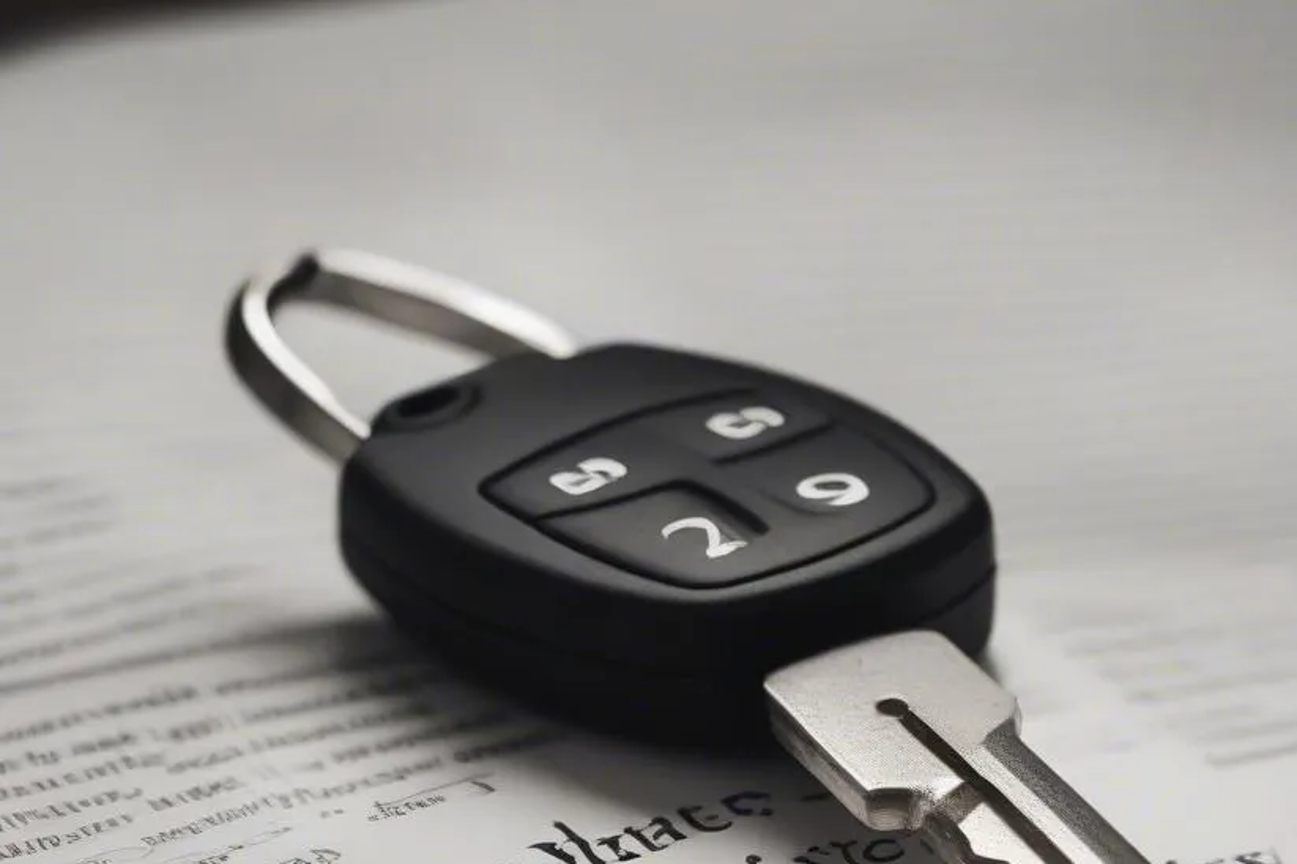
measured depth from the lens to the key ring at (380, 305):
0.230 metres
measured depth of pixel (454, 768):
0.199 metres
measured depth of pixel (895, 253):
0.287 metres
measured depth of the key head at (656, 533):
0.199 metres
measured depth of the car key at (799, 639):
0.194 metres
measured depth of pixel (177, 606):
0.221 metres
